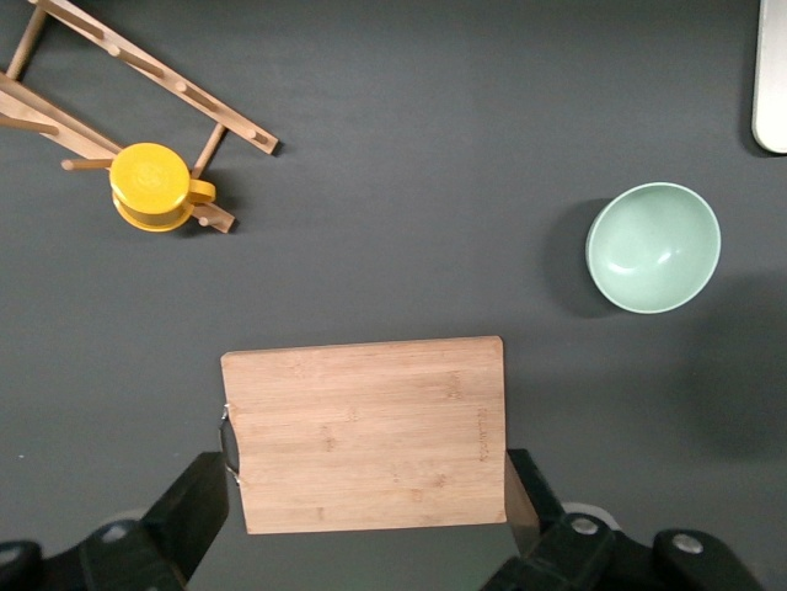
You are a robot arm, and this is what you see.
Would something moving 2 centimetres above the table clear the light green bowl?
No

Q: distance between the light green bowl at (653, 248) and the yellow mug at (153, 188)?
About 52.0 centimetres

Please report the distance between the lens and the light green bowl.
About 52.7 centimetres

